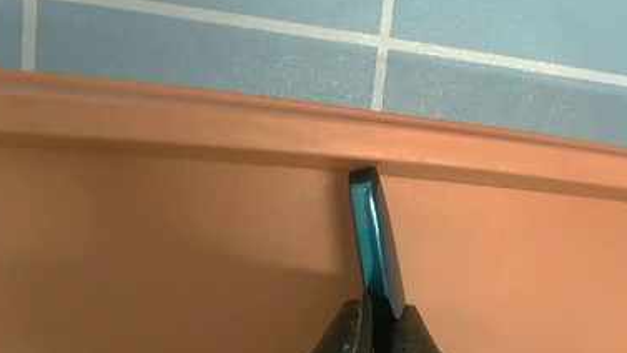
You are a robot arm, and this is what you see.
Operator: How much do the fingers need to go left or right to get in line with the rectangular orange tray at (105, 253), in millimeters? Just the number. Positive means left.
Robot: 61
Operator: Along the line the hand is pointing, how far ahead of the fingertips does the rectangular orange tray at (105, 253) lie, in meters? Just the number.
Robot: 0.006
